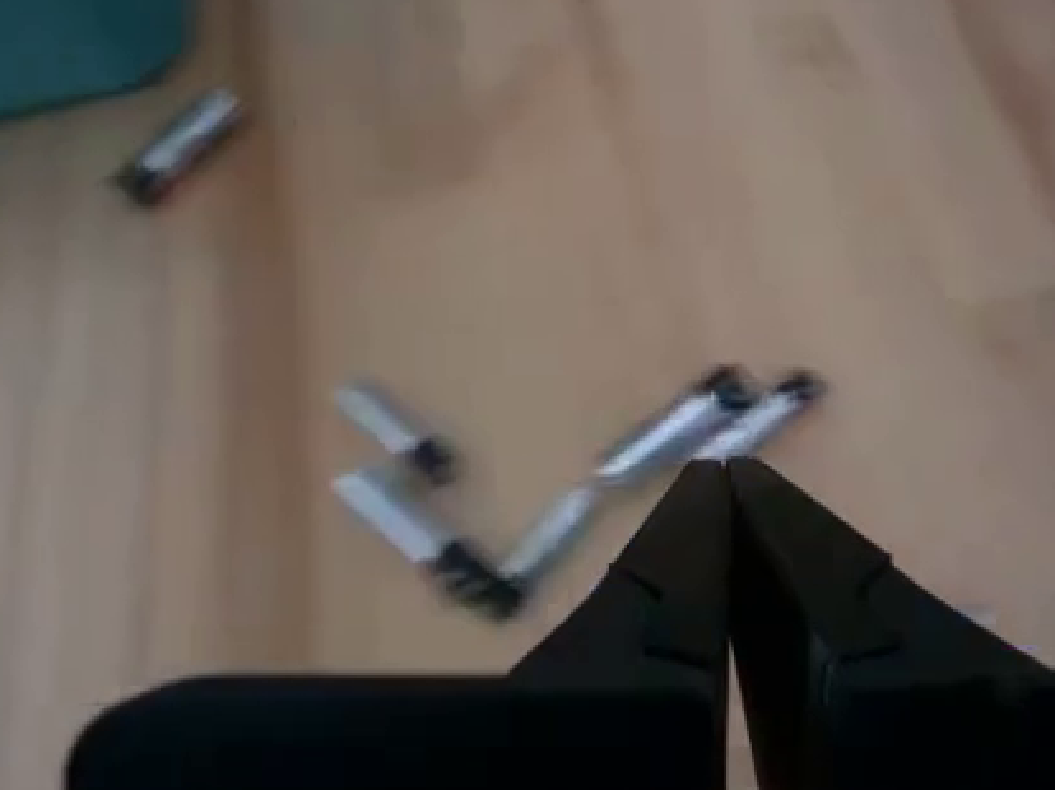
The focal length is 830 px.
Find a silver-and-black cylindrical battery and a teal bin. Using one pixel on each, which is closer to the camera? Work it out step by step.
Silver-and-black cylindrical battery: at (212, 118), depth ≈ 29.5 cm
Teal bin: at (21, 14), depth ≈ 26.5 cm
Depths: 26.5 < 29.5
Closer to the camera: teal bin
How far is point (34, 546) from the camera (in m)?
0.241
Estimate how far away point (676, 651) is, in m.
0.060
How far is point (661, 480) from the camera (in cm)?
23.8
